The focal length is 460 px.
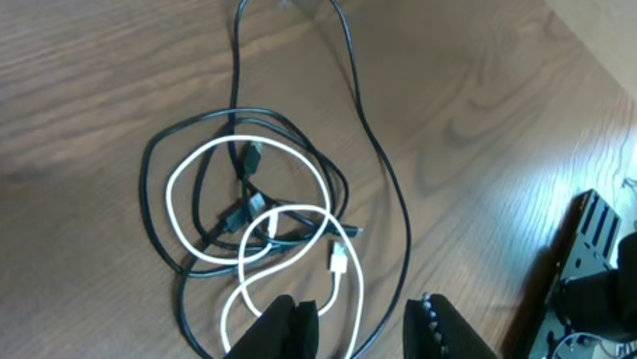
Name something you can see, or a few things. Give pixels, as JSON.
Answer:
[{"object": "thin white cord", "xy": [168, 194]}, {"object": "thin black cord", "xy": [359, 98]}]

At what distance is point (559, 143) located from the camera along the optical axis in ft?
2.065

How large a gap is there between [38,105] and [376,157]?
0.963ft

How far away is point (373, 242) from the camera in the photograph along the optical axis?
0.426m

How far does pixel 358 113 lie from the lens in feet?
1.591

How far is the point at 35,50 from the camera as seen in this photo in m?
0.368

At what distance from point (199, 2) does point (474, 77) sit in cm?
36.7

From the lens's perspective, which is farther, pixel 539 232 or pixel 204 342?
pixel 539 232

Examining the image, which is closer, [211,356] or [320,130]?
[211,356]

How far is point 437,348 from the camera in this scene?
77mm

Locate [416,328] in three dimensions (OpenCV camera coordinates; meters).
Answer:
(0.021, 0.031, 0.094)

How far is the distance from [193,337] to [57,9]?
28.9 centimetres

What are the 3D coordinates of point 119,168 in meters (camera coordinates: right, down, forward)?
(-0.149, -0.009, 0.358)

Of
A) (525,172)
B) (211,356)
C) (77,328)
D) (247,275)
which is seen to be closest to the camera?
(77,328)

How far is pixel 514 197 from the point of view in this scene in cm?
53.9

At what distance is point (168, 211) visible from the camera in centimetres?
36.0

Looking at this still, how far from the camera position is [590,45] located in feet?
2.616

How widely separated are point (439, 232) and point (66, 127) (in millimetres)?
345
